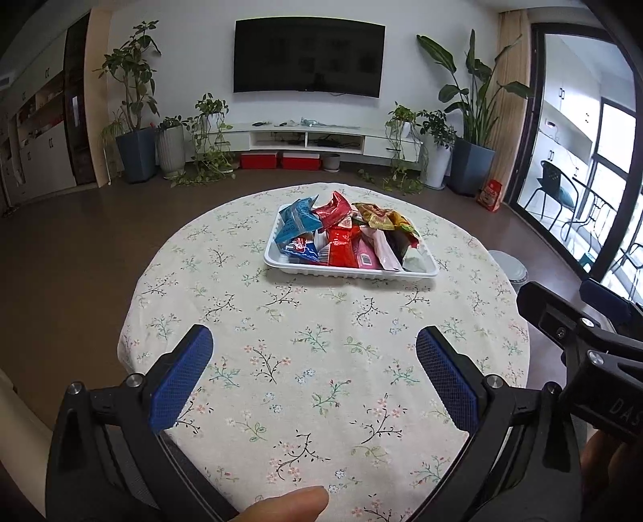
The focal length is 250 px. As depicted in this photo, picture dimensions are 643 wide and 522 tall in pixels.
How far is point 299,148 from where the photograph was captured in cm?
202.3

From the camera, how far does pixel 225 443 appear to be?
0.185 metres

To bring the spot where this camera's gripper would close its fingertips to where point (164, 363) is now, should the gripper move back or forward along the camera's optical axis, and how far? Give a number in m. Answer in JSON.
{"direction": "back", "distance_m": 0.057}

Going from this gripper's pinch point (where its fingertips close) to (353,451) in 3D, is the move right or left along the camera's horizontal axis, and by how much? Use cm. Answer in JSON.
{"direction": "right", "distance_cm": 3.9}

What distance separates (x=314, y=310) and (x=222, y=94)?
7.800 ft

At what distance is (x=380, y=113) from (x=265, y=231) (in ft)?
7.014

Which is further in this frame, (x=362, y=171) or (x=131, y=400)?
(x=362, y=171)

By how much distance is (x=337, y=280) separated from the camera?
394 mm

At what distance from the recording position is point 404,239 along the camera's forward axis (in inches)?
15.53

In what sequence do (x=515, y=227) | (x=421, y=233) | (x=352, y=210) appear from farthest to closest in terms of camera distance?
(x=515, y=227)
(x=421, y=233)
(x=352, y=210)

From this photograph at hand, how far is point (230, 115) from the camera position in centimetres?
200.8

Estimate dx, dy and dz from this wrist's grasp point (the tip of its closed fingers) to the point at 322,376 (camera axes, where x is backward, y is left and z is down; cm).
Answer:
(-13.1, -1.0, 10.2)

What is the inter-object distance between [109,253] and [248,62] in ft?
6.347

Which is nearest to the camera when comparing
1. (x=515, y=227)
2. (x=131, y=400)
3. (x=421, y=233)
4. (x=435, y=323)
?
(x=131, y=400)

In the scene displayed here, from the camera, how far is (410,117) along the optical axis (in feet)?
5.981

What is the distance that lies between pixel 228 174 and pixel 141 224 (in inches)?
35.67

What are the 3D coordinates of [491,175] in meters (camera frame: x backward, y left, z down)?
(-1.954, -1.807, -0.834)

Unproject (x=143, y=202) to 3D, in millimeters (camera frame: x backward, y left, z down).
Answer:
(-1689, 1423, -457)

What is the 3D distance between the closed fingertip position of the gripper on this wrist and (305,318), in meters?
0.207

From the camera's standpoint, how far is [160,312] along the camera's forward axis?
1.016 feet

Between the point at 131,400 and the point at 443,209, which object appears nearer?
the point at 131,400

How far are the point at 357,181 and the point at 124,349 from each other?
2.029m

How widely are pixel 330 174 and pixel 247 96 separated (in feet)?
3.616

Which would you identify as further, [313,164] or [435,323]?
[313,164]

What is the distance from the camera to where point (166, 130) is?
1732 millimetres

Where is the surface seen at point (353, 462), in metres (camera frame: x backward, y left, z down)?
(-0.176, -0.039, 0.198)

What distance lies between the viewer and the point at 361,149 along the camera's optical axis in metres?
1.990
